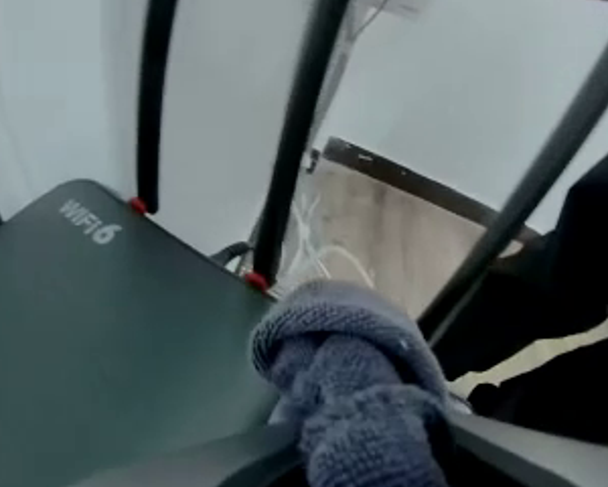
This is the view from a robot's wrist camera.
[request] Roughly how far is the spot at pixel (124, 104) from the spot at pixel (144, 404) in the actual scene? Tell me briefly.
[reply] Around 13.2 centimeters, point to point.
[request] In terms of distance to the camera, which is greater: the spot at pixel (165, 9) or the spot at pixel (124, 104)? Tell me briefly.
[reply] The spot at pixel (124, 104) sits farther back.
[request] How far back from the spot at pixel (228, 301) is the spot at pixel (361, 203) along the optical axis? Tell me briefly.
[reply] My estimate is 73.7 centimeters.
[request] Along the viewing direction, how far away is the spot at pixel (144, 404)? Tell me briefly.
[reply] About 10.1 centimeters from the camera.
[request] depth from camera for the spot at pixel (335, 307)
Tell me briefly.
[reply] Close to 9.3 centimeters.
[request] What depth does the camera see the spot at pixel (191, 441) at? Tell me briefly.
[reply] Somewhere near 9.5 centimeters.
